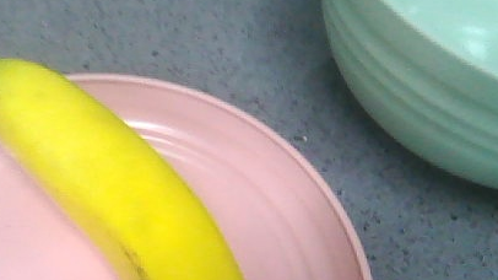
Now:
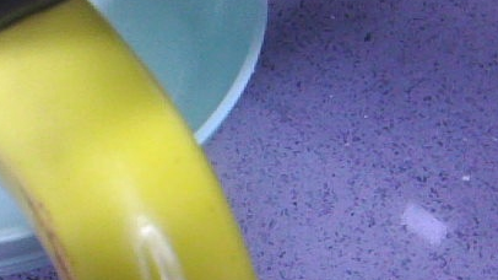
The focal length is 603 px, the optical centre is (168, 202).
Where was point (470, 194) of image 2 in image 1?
out of view
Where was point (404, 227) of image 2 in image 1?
out of view
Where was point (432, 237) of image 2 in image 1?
out of view
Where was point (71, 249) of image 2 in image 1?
moved
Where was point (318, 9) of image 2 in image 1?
out of view
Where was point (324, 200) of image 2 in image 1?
out of view
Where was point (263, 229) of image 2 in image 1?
out of view
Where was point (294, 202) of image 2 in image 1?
out of view
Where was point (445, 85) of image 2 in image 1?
out of view
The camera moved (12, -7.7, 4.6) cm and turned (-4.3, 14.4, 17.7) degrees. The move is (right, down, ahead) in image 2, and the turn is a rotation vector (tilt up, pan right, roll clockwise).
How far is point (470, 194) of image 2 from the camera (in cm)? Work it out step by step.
In image 1: out of view, so can't triangulate
Estimated depth ≈ 28.8 cm
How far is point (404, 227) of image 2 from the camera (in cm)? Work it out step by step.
In image 1: out of view, so can't triangulate
Estimated depth ≈ 27.6 cm
